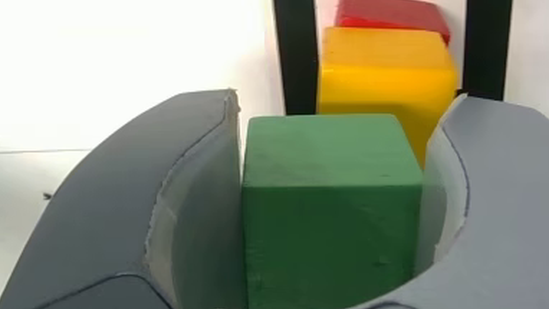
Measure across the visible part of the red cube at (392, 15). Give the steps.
Physical span ≈ 4.2 cm
Edges: (338, 6), (448, 26)
Apparent span = √((448 − 338)² + (26 − 6)²) = 112 px
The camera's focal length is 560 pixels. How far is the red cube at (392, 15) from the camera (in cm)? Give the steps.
Distance = focal length × physical span / apparent span = 560 × 4.2 / 112 = 21.0 cm
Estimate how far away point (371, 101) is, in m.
0.17
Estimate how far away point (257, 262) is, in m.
0.12
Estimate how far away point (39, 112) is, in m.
0.29
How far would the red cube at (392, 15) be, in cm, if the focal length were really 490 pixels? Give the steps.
Distance = focal length × physical span / apparent span = 490 × 4.2 / 112 = 18.4 cm
